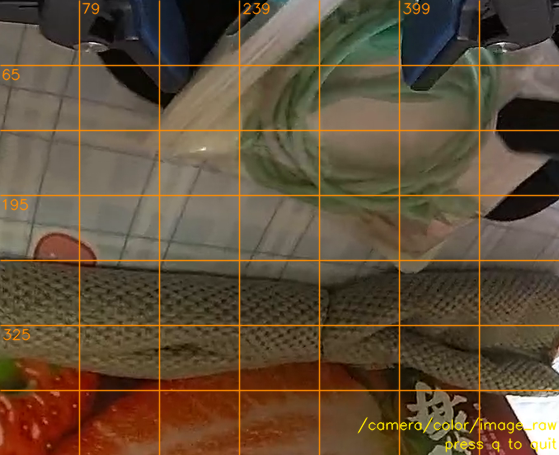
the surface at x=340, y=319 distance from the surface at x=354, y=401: 54 mm
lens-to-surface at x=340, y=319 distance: 250 mm
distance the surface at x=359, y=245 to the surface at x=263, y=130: 87 mm
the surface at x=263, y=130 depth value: 190 mm
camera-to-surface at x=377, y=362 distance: 267 mm
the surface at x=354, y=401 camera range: 280 mm
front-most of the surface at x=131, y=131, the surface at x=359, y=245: the surface at x=131, y=131
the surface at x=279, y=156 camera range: 200 mm
